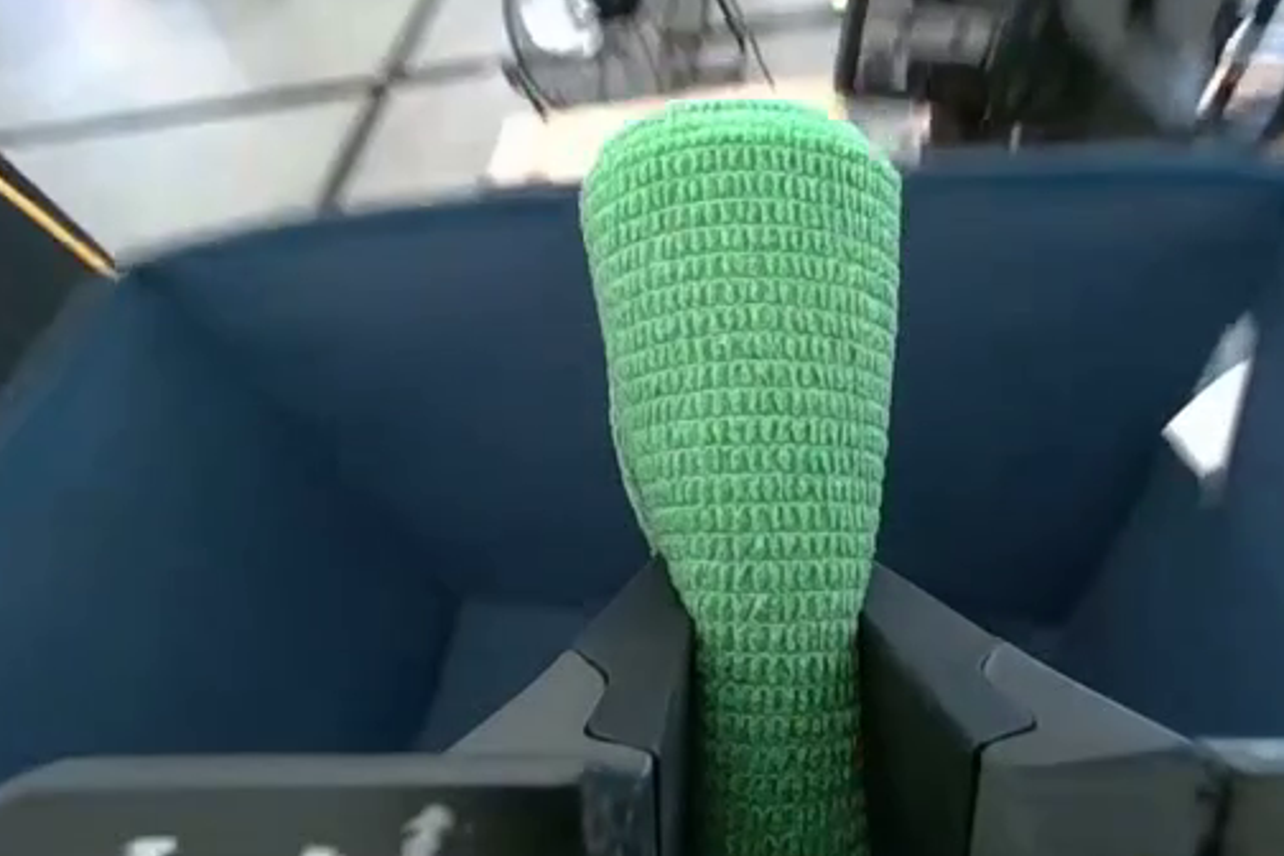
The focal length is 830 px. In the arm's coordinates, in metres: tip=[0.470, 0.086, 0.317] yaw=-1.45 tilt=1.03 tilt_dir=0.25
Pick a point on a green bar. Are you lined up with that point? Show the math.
Green bar: at (747, 393)
Where the gripper would land if lowered straight down: (747, 567)
Error right in the picture ≈ 0.006 m
Error up in the picture ≈ -0.001 m
Picture right, in the arm's axes = (cos(yaw), sin(yaw)) = (cos(-1.45), sin(-1.45)) = (0.121, -0.993)
Picture up, in the arm's axes = (-sin(yaw), cos(yaw)) = (0.993, 0.121)
Move = error right × picture right + error up × picture up = 0.006 × (0.121, -0.993) + (-0.001) × (0.993, 0.121) = (0.000, -0.006) m
Target = tip + move = (0.470, 0.086) + (0.000, -0.006) = (0.470, 0.080) m
Distance to move = √(0.000² + (-0.006)²) = 0.006 m
Lined up (within 0.02 m)? 0.006 < 0.02, so yes
